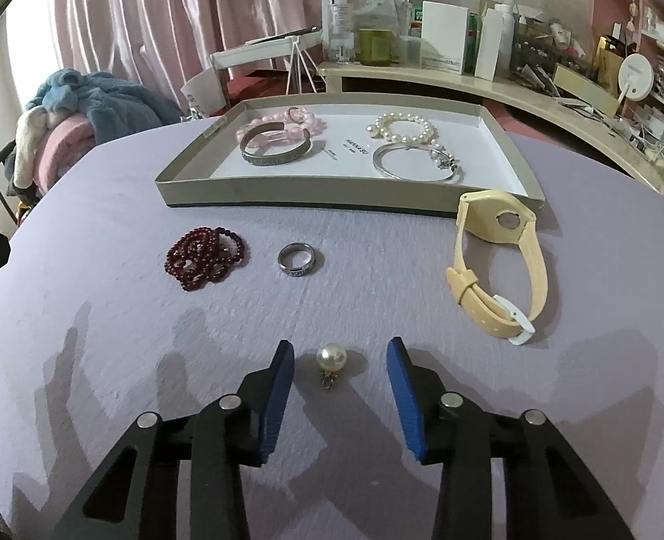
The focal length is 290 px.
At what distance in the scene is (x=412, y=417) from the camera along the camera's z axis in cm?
7.4

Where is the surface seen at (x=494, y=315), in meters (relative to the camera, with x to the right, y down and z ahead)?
(0.074, 0.021, 0.115)

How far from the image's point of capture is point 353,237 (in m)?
0.176

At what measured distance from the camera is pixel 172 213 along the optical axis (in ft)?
0.700

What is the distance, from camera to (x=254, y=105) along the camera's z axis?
314mm

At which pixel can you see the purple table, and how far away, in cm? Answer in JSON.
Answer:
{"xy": [109, 232], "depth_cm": 21.3}

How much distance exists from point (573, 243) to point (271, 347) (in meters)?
0.220

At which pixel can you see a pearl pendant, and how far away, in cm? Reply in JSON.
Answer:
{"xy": [331, 358], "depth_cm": 12.0}

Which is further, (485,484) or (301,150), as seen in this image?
(301,150)

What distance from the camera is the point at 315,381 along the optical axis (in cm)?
12.2

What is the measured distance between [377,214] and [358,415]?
126 mm

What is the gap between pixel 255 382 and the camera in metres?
0.088

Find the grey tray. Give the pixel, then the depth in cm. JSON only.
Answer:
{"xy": [341, 195], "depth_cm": 18.2}

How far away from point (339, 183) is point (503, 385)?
147mm

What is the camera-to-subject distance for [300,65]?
20.05 inches

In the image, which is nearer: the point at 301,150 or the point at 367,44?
the point at 301,150

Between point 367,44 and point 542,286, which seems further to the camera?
point 367,44

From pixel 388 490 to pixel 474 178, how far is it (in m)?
0.226

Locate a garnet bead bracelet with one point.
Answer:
[204, 256]

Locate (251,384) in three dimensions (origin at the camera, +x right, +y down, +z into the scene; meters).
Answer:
(-0.027, 0.037, 0.087)

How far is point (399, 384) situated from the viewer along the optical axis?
0.095 metres
